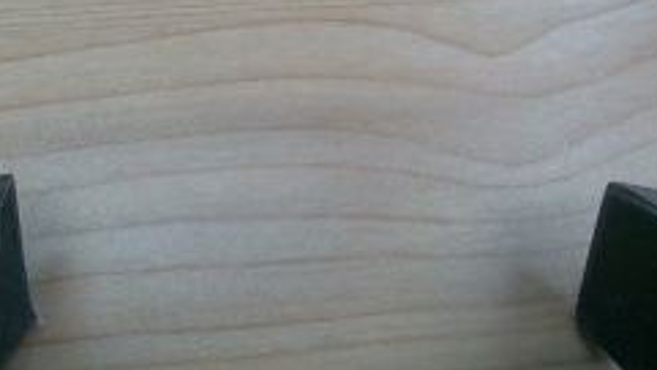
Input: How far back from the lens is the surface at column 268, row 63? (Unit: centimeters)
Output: 12
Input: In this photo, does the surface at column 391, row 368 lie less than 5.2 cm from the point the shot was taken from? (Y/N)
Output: N
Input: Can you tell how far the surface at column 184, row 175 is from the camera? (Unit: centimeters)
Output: 10
